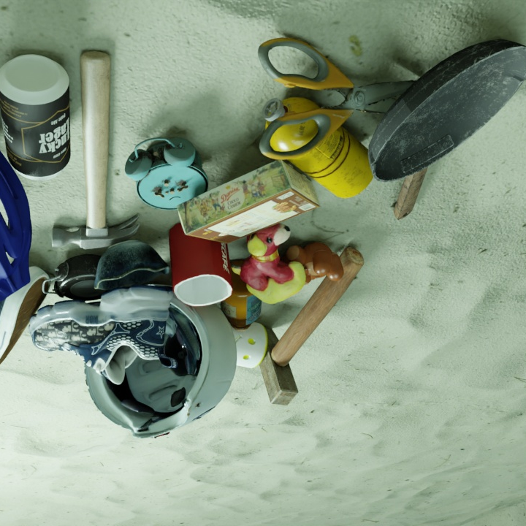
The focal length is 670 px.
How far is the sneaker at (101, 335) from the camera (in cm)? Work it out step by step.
Edge pixels: (30, 329), (173, 298)
Actual span across the line of sight ≈ 21.9 cm
Apparent span = √((173 − 30)² + (329 − 298)²) = 146 px
Distance = focal length × actual span / apparent span = 670 × 21.9 / 146 = 100.5 cm
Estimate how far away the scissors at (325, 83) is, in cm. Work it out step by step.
Edge pixels: (274, 80), (413, 81)
Actual span across the line of sight ≈ 15.2 cm
Apparent span = √((413 − 274)² + (81 − 80)²) = 139 px
Distance = focal length × actual span / apparent span = 670 × 15.2 / 139 = 73.3 cm
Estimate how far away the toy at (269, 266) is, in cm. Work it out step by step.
Edge pixels: (256, 232), (282, 301)
Actual span across the line of sight ≈ 10.8 cm
Apparent span = √((282 − 256)² + (301 − 232)²) = 74 px
Distance = focal length × actual span / apparent span = 670 × 10.8 / 74 = 97.8 cm
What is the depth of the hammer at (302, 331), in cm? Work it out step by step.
Edge pixels: (352, 245), (271, 403)
Actual span across the line of sight ≈ 29.5 cm
Apparent span = √((352 − 271)² + (403 − 245)²) = 178 px
Distance = focal length × actual span / apparent span = 670 × 29.5 / 178 = 111.0 cm
